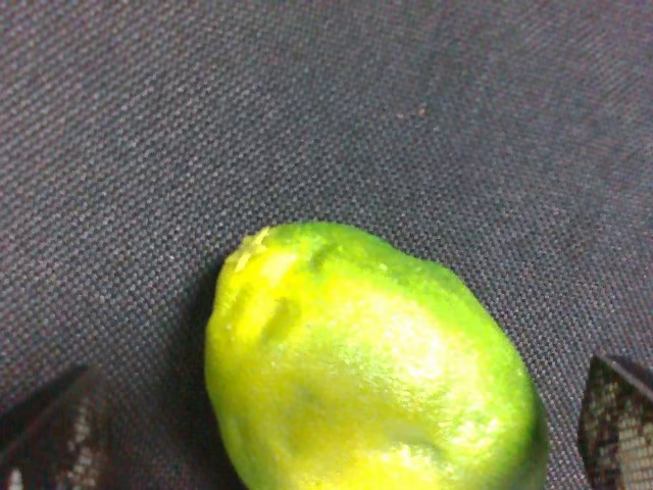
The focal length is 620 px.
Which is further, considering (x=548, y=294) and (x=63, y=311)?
(x=548, y=294)

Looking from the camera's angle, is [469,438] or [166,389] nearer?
[469,438]

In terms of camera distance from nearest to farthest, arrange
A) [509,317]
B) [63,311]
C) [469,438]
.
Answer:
[469,438]
[63,311]
[509,317]

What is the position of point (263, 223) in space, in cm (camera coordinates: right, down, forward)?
(-1.6, -0.6, 15.6)

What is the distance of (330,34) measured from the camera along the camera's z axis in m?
0.152

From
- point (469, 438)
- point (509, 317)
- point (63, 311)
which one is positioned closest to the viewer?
point (469, 438)

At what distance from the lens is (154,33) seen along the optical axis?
14.4cm

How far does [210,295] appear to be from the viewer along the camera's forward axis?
0.156m

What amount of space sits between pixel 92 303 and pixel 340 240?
0.217 ft

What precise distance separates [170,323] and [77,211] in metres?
0.035

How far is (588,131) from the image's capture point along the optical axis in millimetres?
171

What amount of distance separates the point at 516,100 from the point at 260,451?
0.111m

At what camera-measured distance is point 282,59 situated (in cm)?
15.1

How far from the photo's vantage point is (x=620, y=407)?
0.101 meters

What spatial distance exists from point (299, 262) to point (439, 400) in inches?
1.42

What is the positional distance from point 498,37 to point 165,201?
0.309ft

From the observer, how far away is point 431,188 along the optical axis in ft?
0.539

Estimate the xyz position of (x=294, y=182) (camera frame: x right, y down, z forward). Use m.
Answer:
(-0.009, -0.016, 0.156)

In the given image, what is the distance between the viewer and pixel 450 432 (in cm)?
10.9

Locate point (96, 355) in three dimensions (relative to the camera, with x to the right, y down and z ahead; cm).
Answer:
(-5.6, 2.7, 15.2)

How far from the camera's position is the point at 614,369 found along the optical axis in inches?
4.08

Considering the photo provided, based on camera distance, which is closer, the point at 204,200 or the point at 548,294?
the point at 204,200

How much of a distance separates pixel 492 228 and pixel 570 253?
25mm
